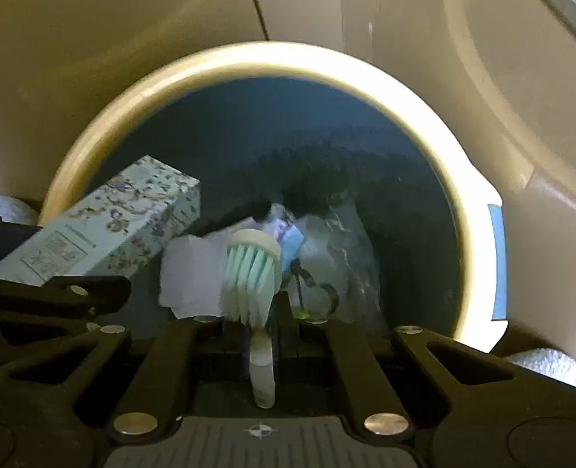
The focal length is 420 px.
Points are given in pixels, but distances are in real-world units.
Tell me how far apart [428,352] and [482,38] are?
0.172 m

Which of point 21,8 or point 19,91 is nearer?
point 21,8

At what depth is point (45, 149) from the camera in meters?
0.268

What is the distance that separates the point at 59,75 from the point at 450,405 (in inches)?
10.27

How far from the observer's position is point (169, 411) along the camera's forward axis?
6.1 cm

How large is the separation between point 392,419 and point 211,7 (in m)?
0.265

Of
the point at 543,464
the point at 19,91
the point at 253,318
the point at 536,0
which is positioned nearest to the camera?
the point at 543,464

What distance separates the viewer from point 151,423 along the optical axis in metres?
0.058

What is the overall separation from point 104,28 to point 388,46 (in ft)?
0.609

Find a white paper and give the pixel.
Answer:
(193, 270)

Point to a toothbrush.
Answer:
(252, 270)

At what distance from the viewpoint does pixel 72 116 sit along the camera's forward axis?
25.9 centimetres

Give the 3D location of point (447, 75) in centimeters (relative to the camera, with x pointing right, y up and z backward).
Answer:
(9.7, 9.2, -23.2)

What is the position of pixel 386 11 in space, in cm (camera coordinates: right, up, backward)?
(6.4, 13.8, -23.8)

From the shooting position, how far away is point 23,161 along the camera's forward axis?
26.2 centimetres

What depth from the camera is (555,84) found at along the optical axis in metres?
0.156

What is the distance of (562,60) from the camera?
0.465 ft

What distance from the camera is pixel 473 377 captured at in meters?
0.077

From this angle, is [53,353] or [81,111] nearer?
[53,353]
